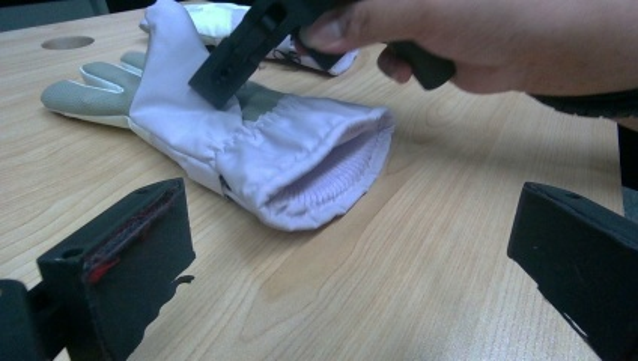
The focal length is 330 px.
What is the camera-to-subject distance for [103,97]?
21.4 cm

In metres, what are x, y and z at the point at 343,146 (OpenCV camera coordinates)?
(0.014, -0.018, 0.175)

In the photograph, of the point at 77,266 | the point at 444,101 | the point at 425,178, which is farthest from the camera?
the point at 444,101

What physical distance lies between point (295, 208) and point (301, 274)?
0.097 feet

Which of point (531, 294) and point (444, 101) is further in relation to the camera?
point (444, 101)

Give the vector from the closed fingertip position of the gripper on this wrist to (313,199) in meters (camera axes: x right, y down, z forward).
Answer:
(-0.013, 0.003, 0.046)

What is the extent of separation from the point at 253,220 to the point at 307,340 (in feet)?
0.222

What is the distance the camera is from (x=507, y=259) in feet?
0.511

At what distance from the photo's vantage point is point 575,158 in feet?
0.748

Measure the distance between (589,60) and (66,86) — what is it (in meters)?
0.312

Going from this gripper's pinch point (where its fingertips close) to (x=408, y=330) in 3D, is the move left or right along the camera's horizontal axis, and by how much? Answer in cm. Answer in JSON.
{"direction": "right", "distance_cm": 2.5}

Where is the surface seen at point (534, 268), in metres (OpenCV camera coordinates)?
(0.054, 0.022, 0.080)

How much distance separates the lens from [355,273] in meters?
0.145

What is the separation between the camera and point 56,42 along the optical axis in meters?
0.370

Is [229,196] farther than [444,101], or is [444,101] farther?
[444,101]

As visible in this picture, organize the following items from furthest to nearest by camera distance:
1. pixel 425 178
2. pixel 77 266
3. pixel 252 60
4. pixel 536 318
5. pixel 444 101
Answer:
pixel 444 101 → pixel 425 178 → pixel 252 60 → pixel 536 318 → pixel 77 266

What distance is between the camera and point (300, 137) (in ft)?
0.524

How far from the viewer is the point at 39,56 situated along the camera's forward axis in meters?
0.327

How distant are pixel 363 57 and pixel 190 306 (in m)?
0.322

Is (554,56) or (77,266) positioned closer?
(77,266)

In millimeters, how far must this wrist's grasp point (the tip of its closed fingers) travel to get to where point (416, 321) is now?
60

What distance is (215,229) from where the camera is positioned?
162 millimetres

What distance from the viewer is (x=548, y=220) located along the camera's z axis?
0.076m

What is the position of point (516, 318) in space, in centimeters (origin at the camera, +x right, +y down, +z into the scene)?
(8.2, 5.7, 13.2)

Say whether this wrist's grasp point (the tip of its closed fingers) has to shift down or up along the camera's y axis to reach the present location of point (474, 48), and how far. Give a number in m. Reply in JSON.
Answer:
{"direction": "up", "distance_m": 0.067}

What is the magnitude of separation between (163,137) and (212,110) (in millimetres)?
32

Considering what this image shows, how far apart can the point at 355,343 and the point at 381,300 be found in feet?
0.073
